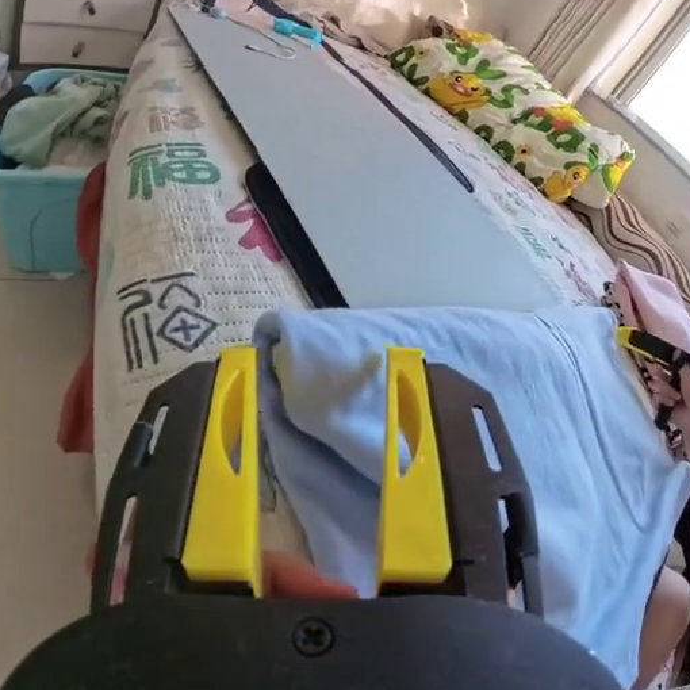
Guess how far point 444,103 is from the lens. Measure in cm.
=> 155.0 cm.
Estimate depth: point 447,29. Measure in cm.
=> 187.9 cm.
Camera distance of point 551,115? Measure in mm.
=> 1442 mm.
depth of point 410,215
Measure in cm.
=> 53.2 cm.
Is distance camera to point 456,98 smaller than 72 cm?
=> Nope.
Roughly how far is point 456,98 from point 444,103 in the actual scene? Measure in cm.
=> 6.4 cm.
